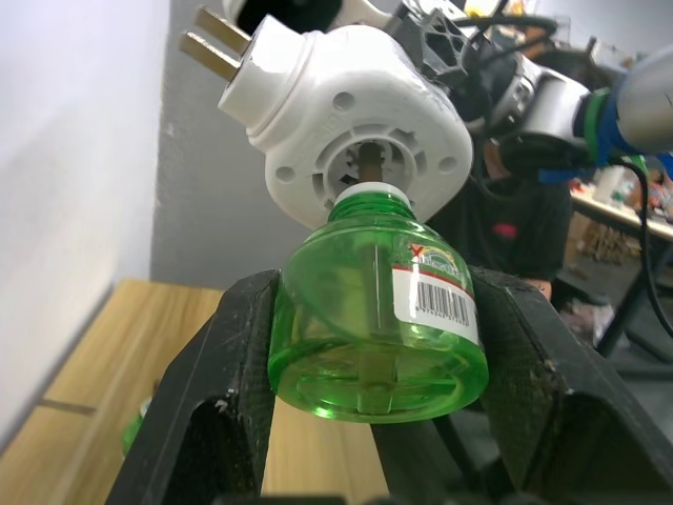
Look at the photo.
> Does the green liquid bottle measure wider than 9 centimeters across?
nope
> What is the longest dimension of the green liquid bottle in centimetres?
5.5 centimeters
